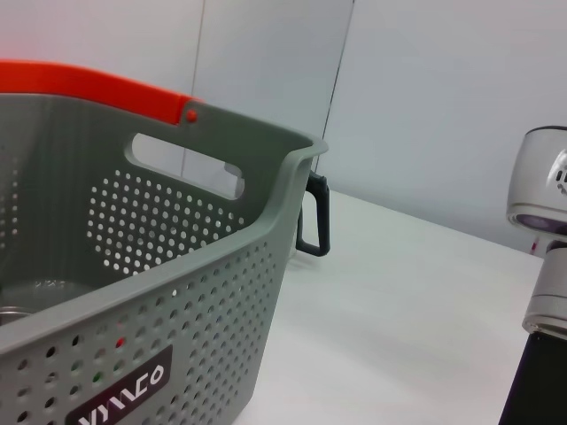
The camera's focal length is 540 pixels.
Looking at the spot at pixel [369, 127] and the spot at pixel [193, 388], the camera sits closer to the spot at pixel [193, 388].
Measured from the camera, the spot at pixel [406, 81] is 90.7 cm away.
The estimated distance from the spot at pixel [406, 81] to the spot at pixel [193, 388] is 75.1 cm.
